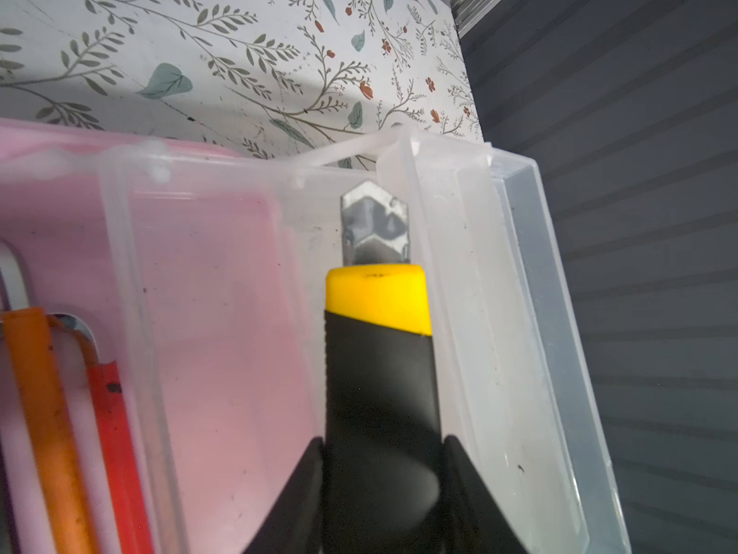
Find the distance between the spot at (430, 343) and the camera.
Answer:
84 millimeters
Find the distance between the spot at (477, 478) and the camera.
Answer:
75 millimeters
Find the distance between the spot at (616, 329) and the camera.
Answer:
406 millimeters
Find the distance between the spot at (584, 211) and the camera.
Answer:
417 millimeters
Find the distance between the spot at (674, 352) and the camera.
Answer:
364 millimeters
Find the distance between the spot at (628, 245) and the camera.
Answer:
385 millimeters
